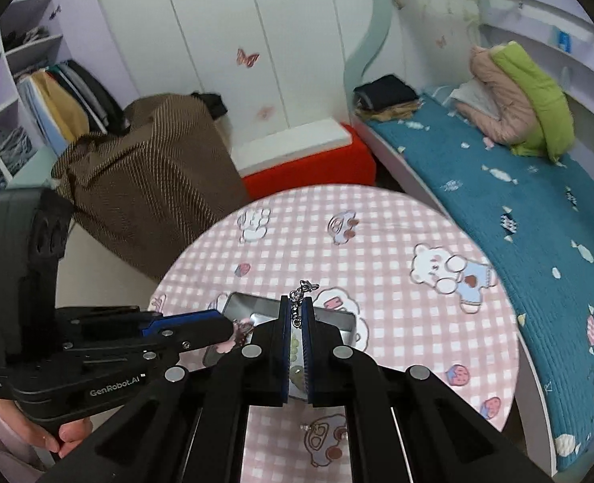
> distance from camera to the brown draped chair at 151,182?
I'd say 61.5 cm.
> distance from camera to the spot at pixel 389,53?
I'd say 104.9 cm.
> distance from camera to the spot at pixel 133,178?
I'd say 59.9 cm.
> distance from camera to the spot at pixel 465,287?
I'd say 26.8 cm.
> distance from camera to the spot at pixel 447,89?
I'd say 113.0 cm.
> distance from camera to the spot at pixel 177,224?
I'd say 72.6 cm.
